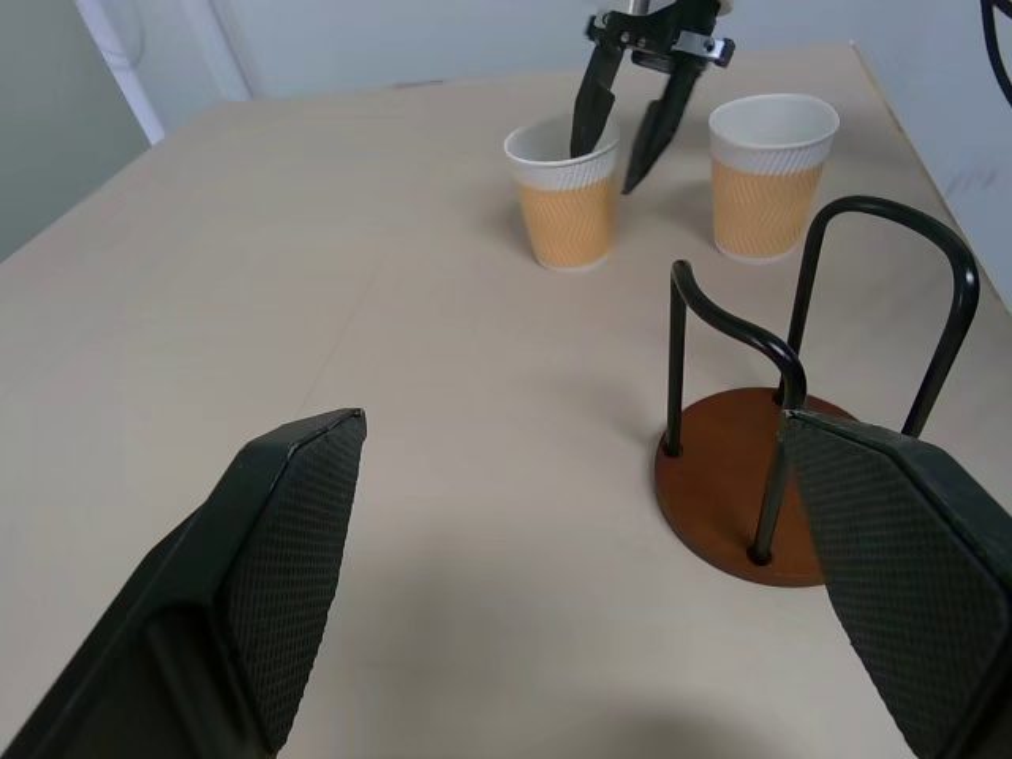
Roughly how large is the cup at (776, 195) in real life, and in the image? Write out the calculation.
Real span ≈ 9.8 cm
Endpoints: (772, 95), (779, 256)
Apparent span = √((779 − 772)² + (256 − 95)²) = 161 px
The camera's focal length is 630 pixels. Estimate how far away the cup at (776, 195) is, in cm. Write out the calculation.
Depth = focal length × real span / apparent span = 630 × 9.8 / 161 = 38.3 cm
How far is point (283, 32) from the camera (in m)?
0.846
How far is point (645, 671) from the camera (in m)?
0.239
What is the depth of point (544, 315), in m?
0.393
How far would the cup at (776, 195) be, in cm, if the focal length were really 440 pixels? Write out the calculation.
Depth = focal length × real span / apparent span = 440 × 9.8 / 161 = 26.8 cm
